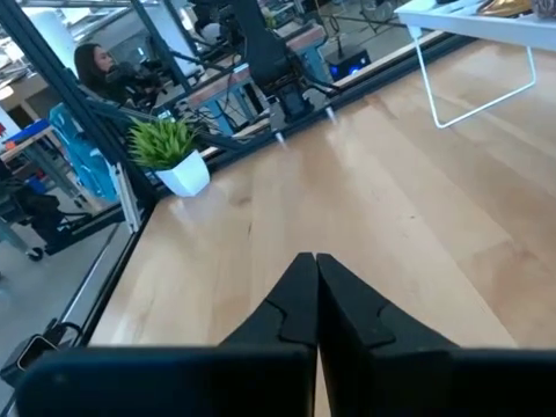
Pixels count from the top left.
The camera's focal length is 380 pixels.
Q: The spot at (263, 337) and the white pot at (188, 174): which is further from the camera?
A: That would be the white pot at (188, 174).
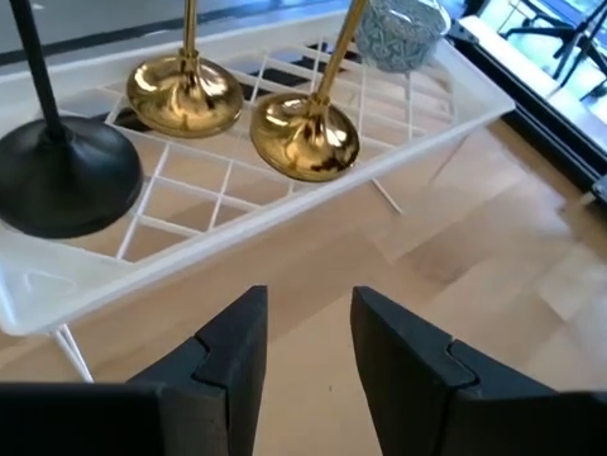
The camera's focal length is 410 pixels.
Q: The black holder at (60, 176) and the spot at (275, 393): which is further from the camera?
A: That would be the spot at (275, 393).
